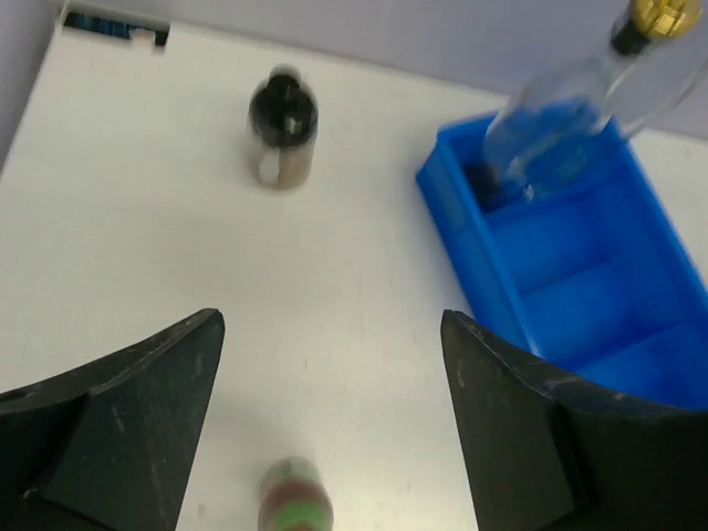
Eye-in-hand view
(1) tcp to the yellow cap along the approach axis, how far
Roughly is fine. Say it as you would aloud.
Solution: Eighteen centimetres.
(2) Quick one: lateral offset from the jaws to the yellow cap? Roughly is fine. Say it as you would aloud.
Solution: Eighteen centimetres right.
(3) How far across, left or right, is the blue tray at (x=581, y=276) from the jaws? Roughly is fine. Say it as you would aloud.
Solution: Twenty-six centimetres right.
